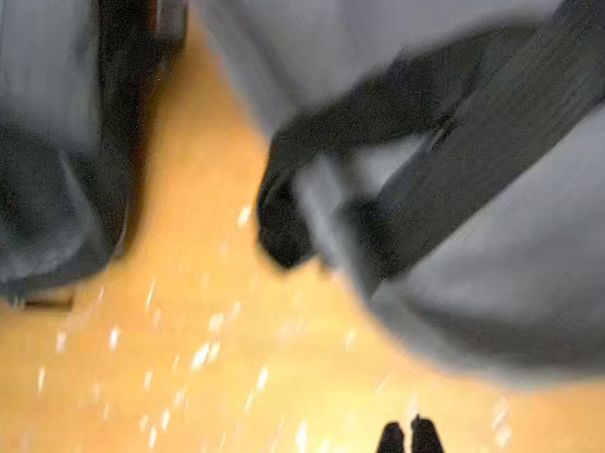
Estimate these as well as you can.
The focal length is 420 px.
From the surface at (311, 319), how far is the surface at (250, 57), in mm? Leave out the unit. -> 135
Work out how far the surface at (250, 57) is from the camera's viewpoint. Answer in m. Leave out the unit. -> 0.230
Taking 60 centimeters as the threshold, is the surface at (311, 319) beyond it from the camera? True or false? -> false
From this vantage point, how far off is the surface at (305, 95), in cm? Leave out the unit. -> 21.4
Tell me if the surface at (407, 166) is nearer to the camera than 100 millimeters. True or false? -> false
